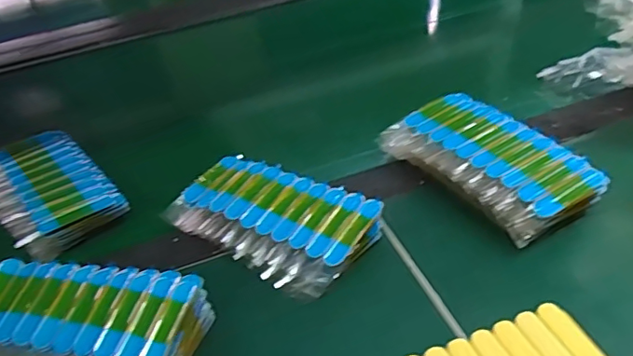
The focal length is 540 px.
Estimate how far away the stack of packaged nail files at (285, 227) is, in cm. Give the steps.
Edge pixels: (179, 194), (362, 253)
Actual size ≈ 14.8 cm
Size in the image = √((362 − 179)² + (253 − 194)²) = 192 px
Depth = focal length × actual size / size in the image = 540 × 14.8 / 192 = 41.6 cm
